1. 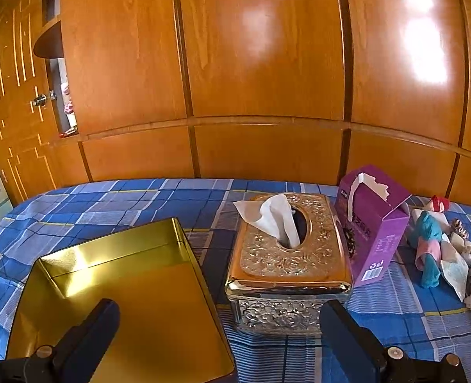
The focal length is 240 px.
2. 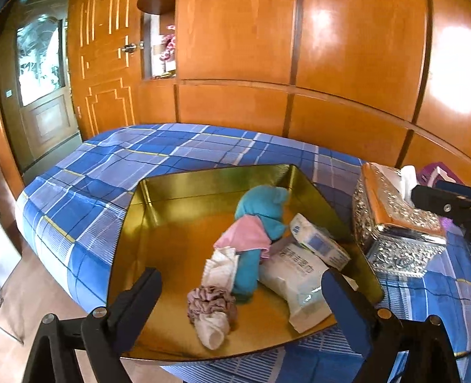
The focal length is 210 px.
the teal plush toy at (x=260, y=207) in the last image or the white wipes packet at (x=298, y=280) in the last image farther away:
the teal plush toy
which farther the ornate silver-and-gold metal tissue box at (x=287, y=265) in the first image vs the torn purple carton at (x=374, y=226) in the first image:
the torn purple carton
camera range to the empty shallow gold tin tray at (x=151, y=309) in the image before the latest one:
27.8 centimetres
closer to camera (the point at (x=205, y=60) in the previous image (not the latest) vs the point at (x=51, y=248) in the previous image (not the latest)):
the point at (x=51, y=248) in the previous image (not the latest)
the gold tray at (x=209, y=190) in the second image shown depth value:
36.6 centimetres
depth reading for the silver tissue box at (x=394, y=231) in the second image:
17.7 centimetres
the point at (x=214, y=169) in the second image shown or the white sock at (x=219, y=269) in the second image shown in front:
the white sock at (x=219, y=269) in the second image shown
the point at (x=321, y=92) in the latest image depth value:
50.1 centimetres
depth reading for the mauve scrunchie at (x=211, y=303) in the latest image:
16.4 centimetres
